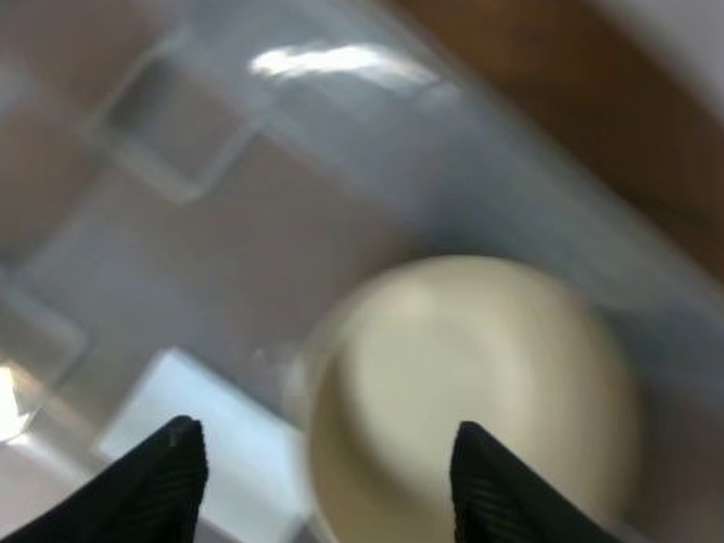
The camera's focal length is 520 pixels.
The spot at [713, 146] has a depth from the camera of 36.7 centimetres.
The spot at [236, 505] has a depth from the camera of 29.7 centimetres.
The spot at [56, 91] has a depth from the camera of 28.2 centimetres.
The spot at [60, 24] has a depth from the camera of 28.3 centimetres.
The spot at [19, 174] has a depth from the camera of 27.8 centimetres.
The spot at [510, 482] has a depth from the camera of 7.0 centimetres.
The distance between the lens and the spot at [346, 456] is 29.8 centimetres.
